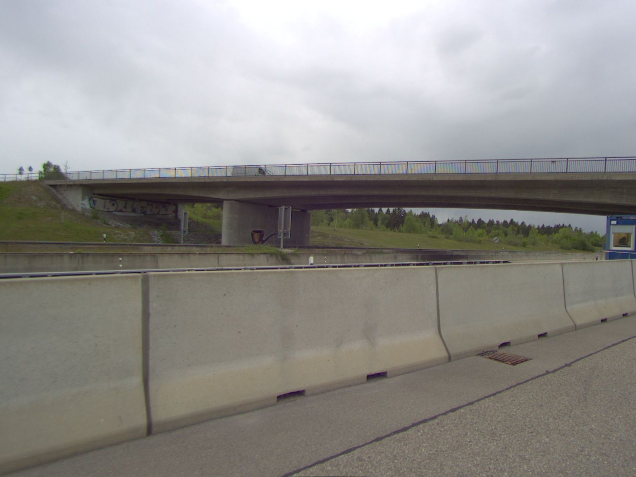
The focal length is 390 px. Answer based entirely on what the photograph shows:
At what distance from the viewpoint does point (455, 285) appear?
5236 mm

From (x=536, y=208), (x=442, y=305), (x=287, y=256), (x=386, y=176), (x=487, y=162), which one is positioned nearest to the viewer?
(x=442, y=305)

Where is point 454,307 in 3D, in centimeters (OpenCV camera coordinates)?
(185, 89, 523)

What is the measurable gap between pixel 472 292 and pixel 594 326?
3.34 meters

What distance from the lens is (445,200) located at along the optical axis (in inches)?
1583

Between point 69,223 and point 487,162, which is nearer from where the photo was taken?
point 487,162

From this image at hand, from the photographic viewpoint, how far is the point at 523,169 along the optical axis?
31.1 meters

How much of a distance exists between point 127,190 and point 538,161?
159 feet

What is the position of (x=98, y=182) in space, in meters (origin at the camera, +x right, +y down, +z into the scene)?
(-29.05, -7.08, 53.09)

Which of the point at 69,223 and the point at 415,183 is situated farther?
the point at 69,223

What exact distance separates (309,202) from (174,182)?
16.4 m

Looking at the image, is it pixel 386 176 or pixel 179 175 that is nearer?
pixel 386 176

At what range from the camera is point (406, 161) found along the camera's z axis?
115ft

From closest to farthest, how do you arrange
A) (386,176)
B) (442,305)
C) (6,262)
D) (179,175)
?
(442,305), (6,262), (386,176), (179,175)

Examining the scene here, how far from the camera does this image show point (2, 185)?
51715mm

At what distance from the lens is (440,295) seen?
5085 mm

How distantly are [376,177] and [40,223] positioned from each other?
33.4 metres

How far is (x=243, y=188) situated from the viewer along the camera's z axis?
147 feet

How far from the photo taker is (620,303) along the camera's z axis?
826 centimetres

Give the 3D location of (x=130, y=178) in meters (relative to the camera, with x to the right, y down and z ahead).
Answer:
(-23.38, -7.19, 49.80)

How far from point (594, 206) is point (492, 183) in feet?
34.1

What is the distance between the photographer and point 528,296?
626cm

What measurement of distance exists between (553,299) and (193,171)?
43580 millimetres
